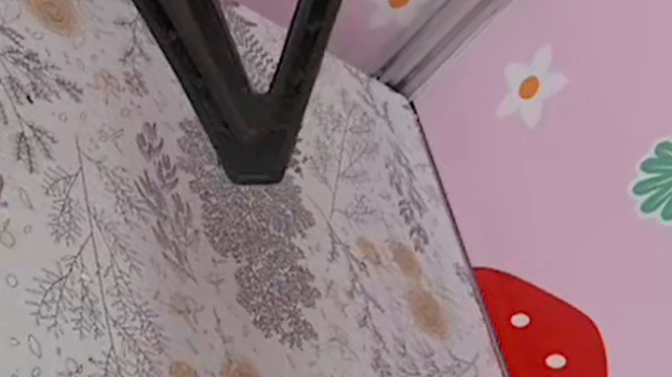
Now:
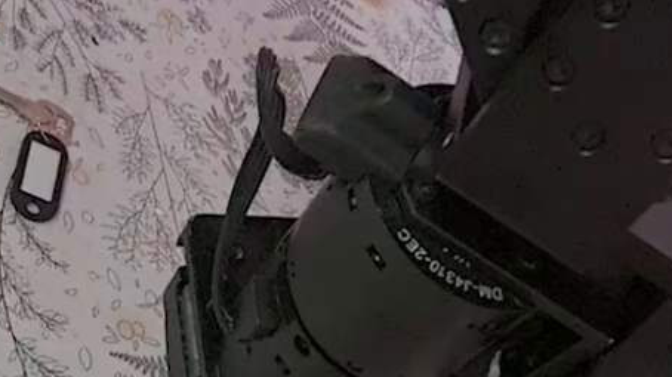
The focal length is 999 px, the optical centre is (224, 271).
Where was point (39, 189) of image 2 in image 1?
out of view
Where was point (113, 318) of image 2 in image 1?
out of view
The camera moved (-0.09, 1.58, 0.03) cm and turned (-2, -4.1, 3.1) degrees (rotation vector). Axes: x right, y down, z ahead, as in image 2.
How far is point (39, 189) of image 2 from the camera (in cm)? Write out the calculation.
Same point in image 1: out of view, so can't triangulate
Depth by eye ≈ 44.2 cm
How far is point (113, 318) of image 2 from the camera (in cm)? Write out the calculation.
Same point in image 1: out of view, so can't triangulate
Depth by eye ≈ 42.6 cm
